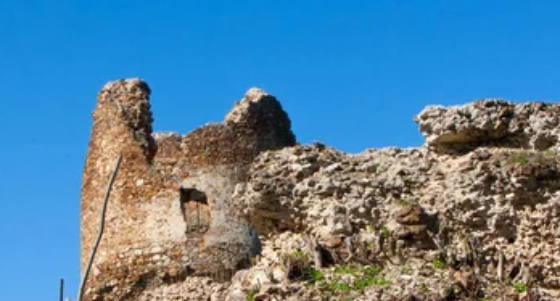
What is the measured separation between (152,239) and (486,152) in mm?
6836

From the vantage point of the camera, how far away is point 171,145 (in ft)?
73.0

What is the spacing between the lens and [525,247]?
635 inches

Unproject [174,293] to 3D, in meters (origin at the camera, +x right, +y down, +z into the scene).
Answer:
(-1.76, 2.39, 20.49)

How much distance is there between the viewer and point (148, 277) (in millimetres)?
20778

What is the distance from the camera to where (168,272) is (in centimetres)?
2079

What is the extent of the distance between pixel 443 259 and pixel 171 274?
6.03 metres

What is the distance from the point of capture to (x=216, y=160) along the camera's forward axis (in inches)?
877

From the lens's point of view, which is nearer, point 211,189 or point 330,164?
point 330,164

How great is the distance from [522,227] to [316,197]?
112 inches

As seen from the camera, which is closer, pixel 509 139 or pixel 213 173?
pixel 509 139

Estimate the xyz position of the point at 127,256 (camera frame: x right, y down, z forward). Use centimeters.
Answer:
(-259, 181, 2095)

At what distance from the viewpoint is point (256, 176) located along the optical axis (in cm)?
1742

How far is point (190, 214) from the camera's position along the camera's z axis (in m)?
21.6

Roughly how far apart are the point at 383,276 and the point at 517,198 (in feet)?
6.67

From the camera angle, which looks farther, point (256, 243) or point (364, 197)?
point (256, 243)

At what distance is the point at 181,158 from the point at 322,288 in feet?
22.8

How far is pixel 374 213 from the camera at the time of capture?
661 inches

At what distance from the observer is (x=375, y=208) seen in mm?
16803

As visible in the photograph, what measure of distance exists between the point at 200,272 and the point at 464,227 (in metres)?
5.99

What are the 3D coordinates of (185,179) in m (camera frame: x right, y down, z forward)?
(-1.67, 0.52, 21.89)
